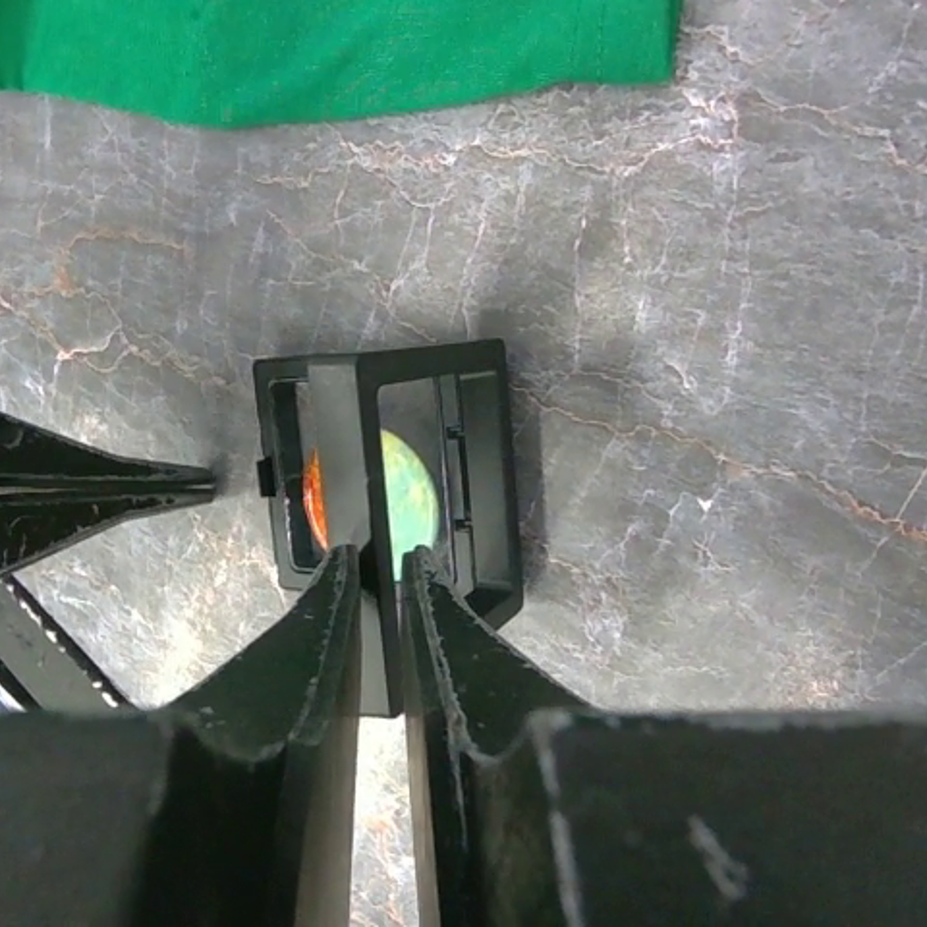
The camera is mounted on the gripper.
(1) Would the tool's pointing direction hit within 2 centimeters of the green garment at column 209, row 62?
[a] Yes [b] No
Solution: [b]
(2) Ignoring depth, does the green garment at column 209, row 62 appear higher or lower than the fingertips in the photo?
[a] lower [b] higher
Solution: [b]
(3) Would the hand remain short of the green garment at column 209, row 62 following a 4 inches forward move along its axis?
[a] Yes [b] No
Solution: [a]
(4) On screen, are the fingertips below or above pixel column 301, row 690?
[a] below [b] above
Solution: [b]
